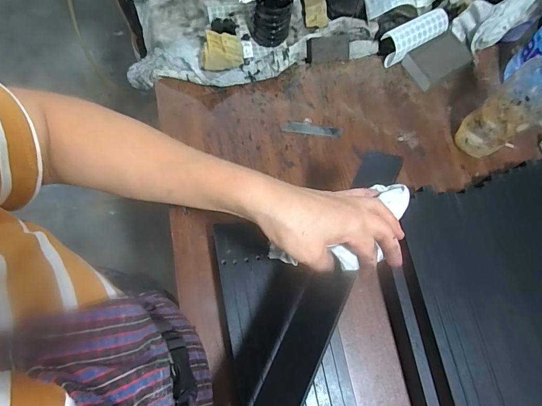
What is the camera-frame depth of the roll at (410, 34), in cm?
59.1
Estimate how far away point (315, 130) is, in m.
0.567
